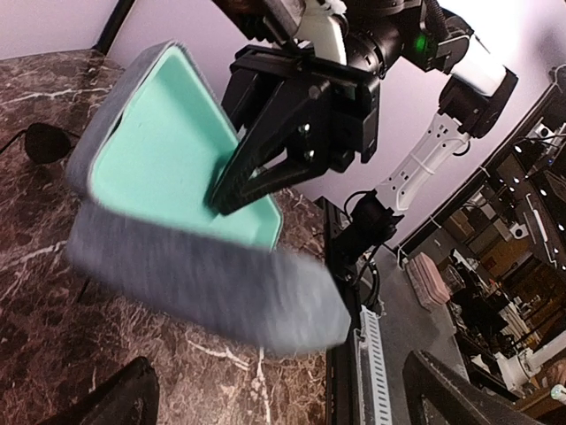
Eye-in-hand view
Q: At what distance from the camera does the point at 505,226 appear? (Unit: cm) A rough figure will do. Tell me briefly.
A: That's 73 centimeters.
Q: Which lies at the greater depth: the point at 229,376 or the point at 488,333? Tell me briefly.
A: I'd go with the point at 488,333.
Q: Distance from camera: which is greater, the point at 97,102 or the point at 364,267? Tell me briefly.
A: The point at 364,267, by depth.
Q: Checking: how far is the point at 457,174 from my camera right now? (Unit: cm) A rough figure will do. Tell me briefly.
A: Roughly 70 centimeters.
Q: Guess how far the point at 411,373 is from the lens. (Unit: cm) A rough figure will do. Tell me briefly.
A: I'd say 9 centimeters.
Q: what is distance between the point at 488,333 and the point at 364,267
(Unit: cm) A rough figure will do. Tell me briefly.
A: About 345 centimeters.
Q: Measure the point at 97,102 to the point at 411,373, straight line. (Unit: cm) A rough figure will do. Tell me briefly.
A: My estimate is 56 centimeters.
